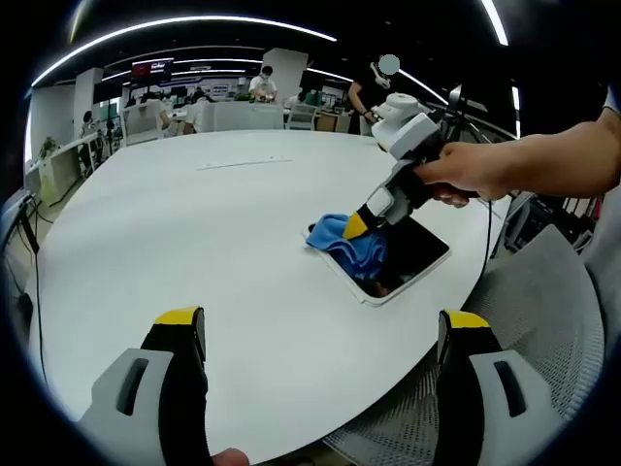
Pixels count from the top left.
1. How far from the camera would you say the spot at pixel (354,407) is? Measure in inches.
5.2 in
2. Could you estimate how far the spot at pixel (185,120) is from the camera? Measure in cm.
161.1 cm
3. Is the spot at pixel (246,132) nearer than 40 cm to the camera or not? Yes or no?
No
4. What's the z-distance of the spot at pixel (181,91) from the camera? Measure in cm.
345.3 cm
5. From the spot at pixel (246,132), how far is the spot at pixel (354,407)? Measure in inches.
46.3 in
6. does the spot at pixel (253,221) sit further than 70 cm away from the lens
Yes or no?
No
